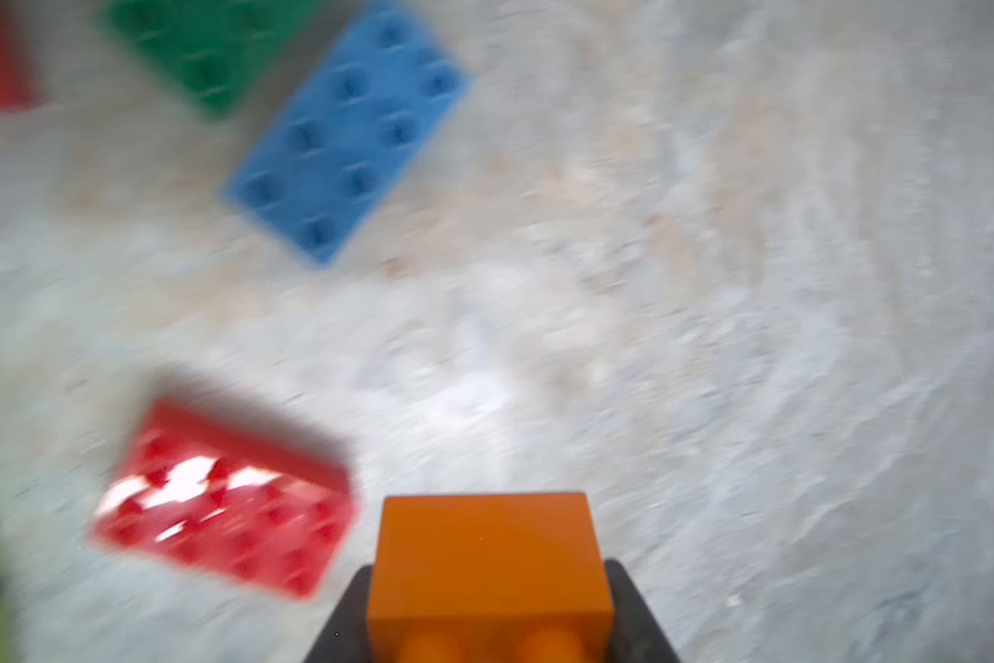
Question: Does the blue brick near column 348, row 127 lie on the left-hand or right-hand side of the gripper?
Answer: left

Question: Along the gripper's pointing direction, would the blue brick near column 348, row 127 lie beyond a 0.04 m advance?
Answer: yes

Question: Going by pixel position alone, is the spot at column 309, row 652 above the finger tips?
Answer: no

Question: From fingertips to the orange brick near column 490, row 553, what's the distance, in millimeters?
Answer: 23

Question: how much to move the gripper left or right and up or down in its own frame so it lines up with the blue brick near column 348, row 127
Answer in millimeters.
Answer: 37 to the left; 48 up

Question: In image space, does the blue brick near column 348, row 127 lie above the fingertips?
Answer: yes

